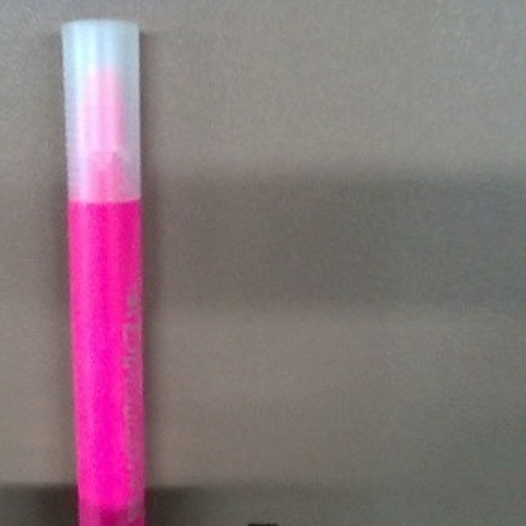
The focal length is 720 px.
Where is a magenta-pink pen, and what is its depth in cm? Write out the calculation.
Position in the image: (99, 47)
Edge pixels: (71, 315), (141, 313)
Size in pixels = √((141 - 71)² + (315 - 313)²) = 70 px
Physical size ≈ 1.5 cm
Distance = focal length × physical size / size in pixels = 720 × 1.5 / 70 = 15.4 cm
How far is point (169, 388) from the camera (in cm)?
17.0
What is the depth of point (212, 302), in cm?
16.5
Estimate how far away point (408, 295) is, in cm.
16.4
